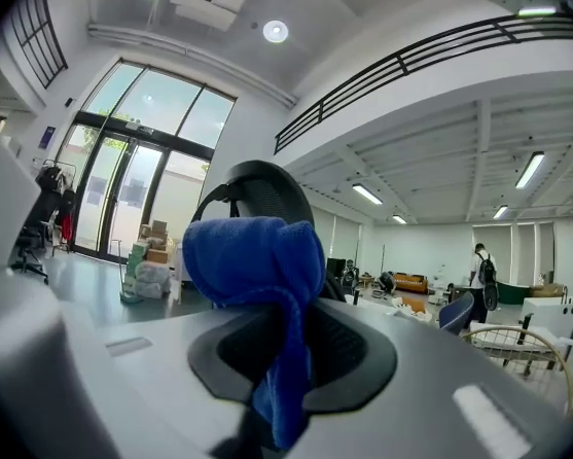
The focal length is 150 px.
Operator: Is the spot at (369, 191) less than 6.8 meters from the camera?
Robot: yes
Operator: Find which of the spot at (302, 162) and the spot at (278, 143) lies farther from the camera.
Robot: the spot at (278, 143)
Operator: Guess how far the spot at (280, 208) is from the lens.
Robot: 0.24 meters
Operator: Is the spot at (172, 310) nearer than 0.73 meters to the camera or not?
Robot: no
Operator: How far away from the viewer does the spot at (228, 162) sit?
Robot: 3.05 meters
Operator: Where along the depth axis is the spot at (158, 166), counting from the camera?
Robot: 2.54 meters
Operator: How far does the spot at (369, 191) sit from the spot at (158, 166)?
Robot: 4.32 meters
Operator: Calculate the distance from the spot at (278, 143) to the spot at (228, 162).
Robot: 1.29 meters
